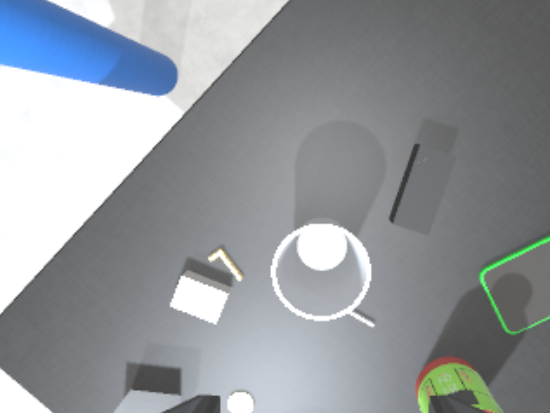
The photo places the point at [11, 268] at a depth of 1.288 metres.
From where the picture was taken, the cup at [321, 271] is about 0.477 metres away.
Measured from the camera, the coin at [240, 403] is 0.507 metres away.
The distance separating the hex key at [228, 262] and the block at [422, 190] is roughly 0.182 metres.
